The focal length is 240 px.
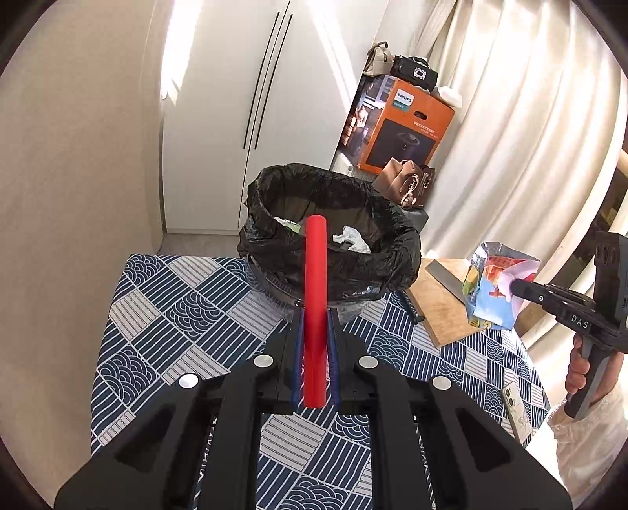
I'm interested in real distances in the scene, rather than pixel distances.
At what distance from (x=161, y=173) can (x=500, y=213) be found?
68.94 inches

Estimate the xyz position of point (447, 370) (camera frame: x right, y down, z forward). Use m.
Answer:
(0.266, 0.228, 0.386)

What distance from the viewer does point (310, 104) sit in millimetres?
1111

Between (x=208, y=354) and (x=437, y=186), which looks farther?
(x=437, y=186)

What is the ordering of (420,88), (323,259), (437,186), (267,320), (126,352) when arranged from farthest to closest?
1. (437,186)
2. (420,88)
3. (267,320)
4. (126,352)
5. (323,259)

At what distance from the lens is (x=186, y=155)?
3.649 feet

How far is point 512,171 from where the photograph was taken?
74.8 cm

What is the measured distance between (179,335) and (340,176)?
387 mm

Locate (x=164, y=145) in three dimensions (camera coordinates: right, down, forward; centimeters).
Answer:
(-80.1, -59.0, 102.6)

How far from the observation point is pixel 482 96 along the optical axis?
787 millimetres

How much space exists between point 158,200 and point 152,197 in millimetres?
137

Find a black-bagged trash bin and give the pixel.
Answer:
(334, 243)

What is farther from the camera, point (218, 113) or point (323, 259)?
point (218, 113)

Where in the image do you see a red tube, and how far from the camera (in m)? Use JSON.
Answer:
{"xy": [315, 275], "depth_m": 0.128}

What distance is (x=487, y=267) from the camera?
0.20 m

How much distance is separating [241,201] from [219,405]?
1.47 meters

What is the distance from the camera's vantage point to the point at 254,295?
1.333 feet

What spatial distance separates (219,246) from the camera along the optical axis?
1.49 metres

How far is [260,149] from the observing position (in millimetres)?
1222
